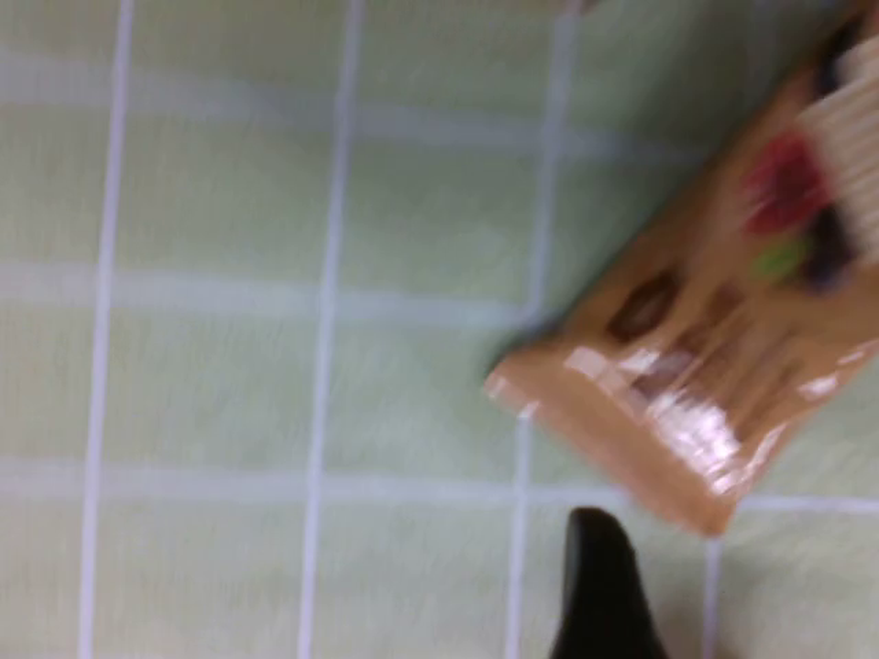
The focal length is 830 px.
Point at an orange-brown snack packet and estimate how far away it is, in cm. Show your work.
Position in the image: (714, 370)
Edges: (679, 192), (858, 369)
Apparent span = √((858 − 679)² + (369 − 192)²) = 252 px
True span ≈ 5.6 cm
Depth = focal length × true span ÷ apparent span = 830 × 5.6 ÷ 252 = 18.4 cm
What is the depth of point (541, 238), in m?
0.198
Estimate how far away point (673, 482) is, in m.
0.190
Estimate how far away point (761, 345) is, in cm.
18.4
